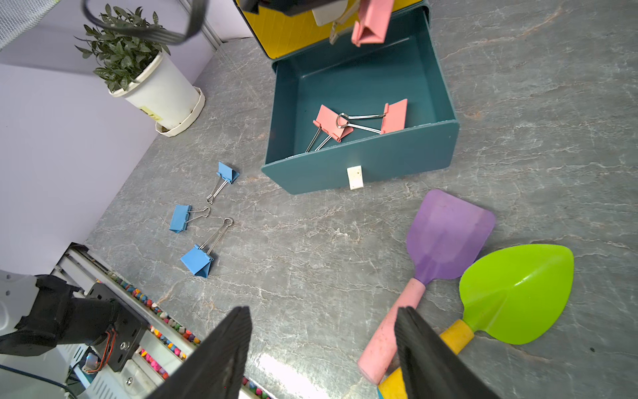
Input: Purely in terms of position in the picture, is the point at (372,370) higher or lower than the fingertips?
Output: lower
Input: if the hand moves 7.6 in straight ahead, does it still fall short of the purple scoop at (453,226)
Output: no
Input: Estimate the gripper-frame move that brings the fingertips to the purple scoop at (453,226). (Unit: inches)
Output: right 5.9 in, down 2.2 in and forward 5.9 in
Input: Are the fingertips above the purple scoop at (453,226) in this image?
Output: no
